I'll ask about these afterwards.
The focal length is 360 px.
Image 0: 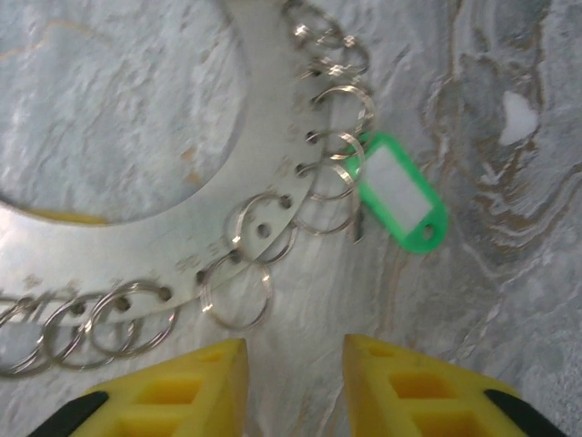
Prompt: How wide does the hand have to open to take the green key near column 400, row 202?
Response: 0.9 inches

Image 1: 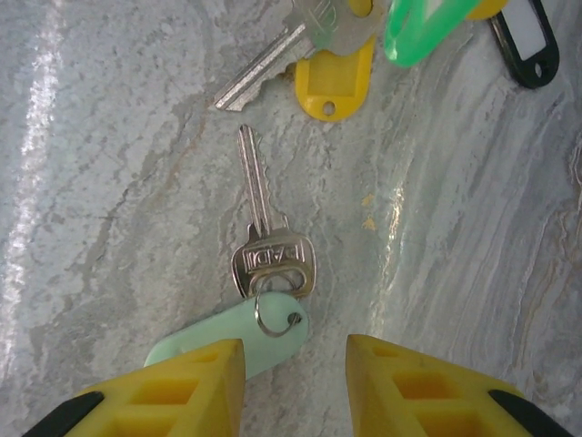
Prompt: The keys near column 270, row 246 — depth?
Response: 4.2 inches

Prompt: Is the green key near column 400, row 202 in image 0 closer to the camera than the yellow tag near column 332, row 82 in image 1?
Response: no

